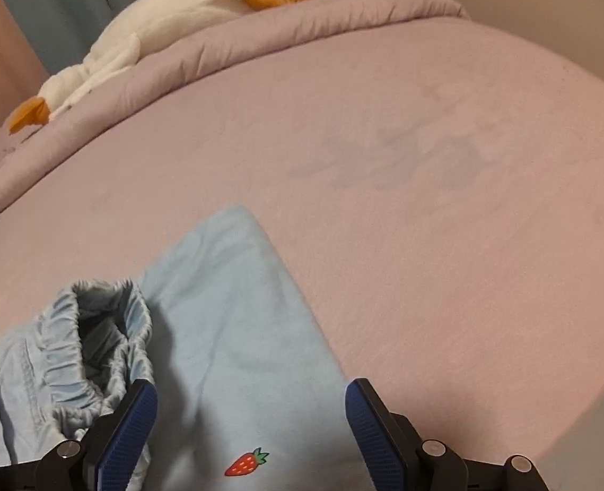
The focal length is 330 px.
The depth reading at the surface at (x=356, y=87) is 364 mm.
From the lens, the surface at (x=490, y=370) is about 133 mm away.
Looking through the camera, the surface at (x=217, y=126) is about 376 mm away.
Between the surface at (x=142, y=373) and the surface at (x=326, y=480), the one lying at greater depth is the surface at (x=142, y=373).
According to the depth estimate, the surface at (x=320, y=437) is 126 mm from the camera.
